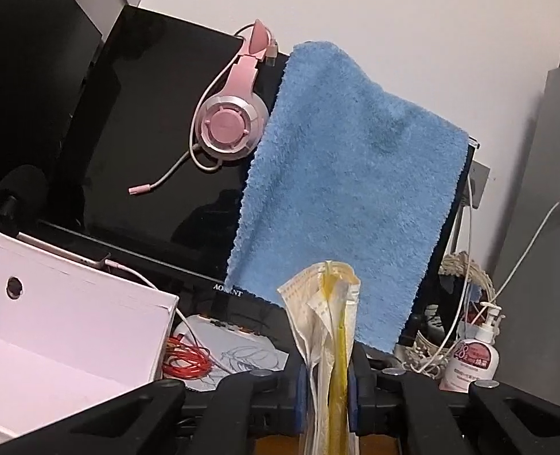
Query: Compute the depth of pixel (182, 69) in camera coordinates.
Result: About 56.7 centimetres.
Query: What depth would a depth sensor at the camera report for the blue towel seen at (347, 198)?
Result: About 59.9 centimetres.
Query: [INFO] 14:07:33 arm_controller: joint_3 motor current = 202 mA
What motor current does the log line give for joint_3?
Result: The log gives a motor current of 202 mA for joint_3.
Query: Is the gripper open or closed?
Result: Closed around an item
Query: Determine whether the spot seen at (327, 353) is positioned farther from the camera than the pump bottle seen at (474, 353). Answer yes or no.
Result: No.
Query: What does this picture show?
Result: A gripper holds a crumpled white and yellow item in front of a cluttered desk with dark screens, a pink headset, a blue towel, a pale box and a pump bottle.
